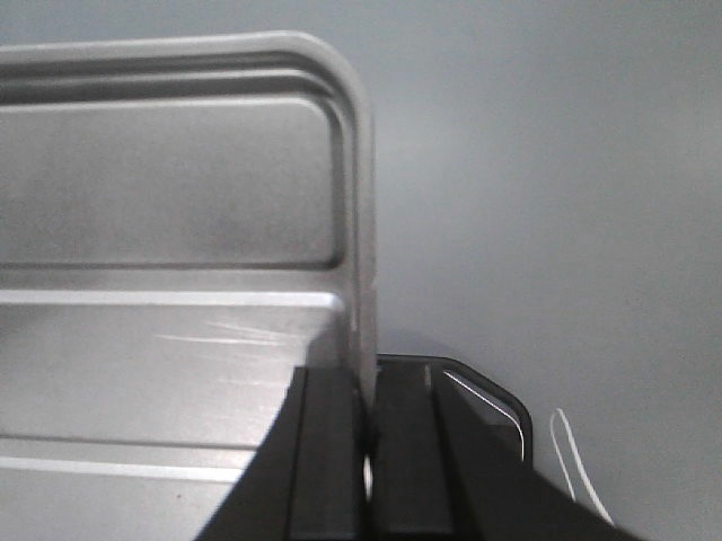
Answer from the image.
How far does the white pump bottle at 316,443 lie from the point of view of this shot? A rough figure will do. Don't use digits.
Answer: no white pump bottle in this image
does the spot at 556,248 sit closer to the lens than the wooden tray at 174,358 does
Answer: wooden tray not visible
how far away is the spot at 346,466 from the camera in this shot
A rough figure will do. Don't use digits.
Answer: eight centimetres
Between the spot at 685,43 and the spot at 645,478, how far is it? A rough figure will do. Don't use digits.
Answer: eighty-one centimetres
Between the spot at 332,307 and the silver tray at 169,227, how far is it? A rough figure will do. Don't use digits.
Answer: four centimetres
